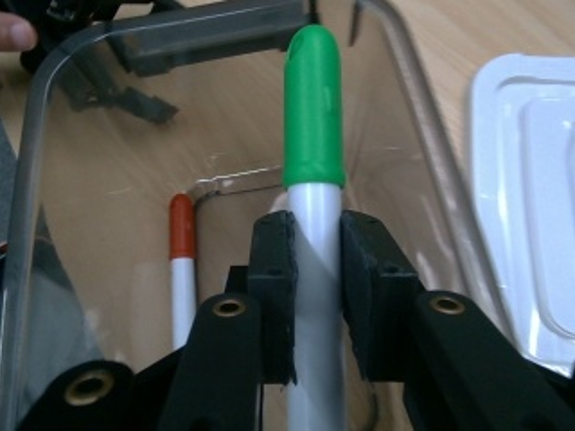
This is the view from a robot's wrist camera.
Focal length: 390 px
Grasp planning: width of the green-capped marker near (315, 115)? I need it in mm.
17 millimetres
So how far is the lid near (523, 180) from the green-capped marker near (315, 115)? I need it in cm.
21.0 centimetres
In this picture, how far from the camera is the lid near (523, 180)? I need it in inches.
10.1 inches
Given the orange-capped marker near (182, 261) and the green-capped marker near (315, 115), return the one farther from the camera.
The orange-capped marker
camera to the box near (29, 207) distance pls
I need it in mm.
149 millimetres
